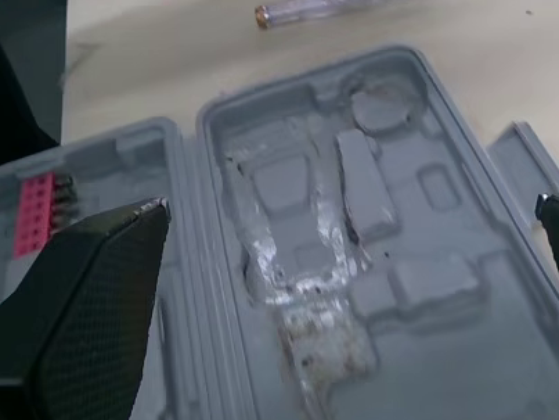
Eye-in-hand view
which one is more distant point 303,103 or point 316,4
Tell me briefly. Answer: When point 303,103 and point 316,4 are compared by camera distance, the farther is point 316,4.
Find the distance between point 451,362 and the camera. Tell me briefly. Answer: Point 451,362 has a depth from the camera of 20.6 centimeters.
How much depth separates point 85,295 from point 350,193? Tell me briefly. Answer: The difference in camera distance, point 350,193 minus point 85,295, is 17.7 centimeters.
What is the depth value of point 406,140? Tell me briefly. Answer: The range from the camera to point 406,140 is 25.8 centimeters.
Work out how far point 4,179 is from the camera's viewpoint. Tell me briefly. Answer: Point 4,179 is at a depth of 28.6 centimeters.
What is the distance between point 451,362 and point 4,179, measured point to point? Tell me briefly. Answer: Measured point to point, point 451,362 and point 4,179 are 23.3 centimeters apart.
